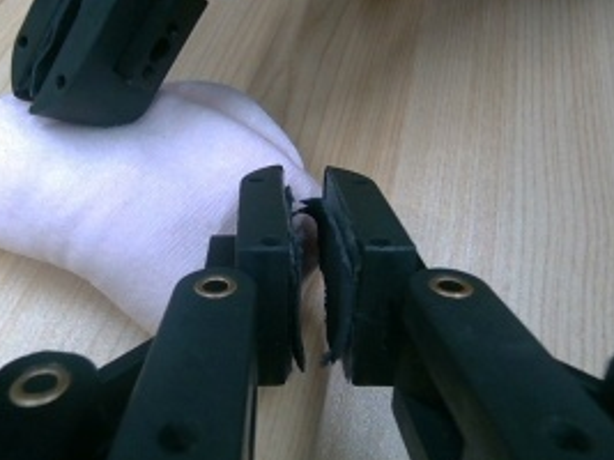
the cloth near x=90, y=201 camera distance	3.9 inches
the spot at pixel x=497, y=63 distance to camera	6.4 inches
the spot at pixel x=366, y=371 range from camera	3.3 inches
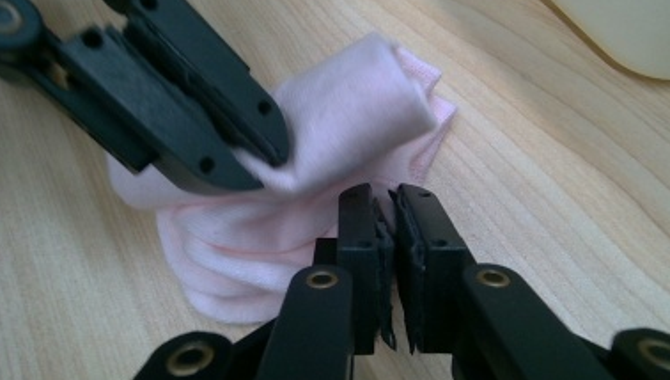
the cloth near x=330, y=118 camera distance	3.2 inches
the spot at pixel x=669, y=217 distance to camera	4.6 inches
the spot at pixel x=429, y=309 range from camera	2.5 inches
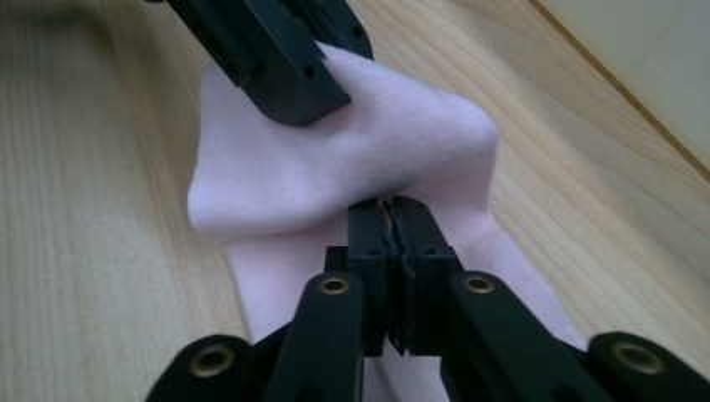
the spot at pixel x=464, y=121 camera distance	3.1 inches
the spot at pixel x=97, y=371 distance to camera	3.7 inches
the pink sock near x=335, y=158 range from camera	3.2 inches
